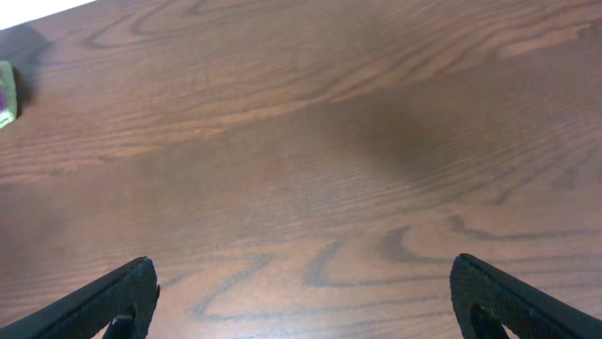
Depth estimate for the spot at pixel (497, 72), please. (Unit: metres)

Approx. 0.381m

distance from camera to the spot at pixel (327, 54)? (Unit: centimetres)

Approx. 43.5cm

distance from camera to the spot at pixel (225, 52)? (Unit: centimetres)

Approx. 47.0cm

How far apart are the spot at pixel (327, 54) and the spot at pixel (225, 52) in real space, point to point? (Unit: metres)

Approx. 0.160m

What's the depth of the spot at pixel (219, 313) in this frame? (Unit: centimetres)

Approx. 34.4cm

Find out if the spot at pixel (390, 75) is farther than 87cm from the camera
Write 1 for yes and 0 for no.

0

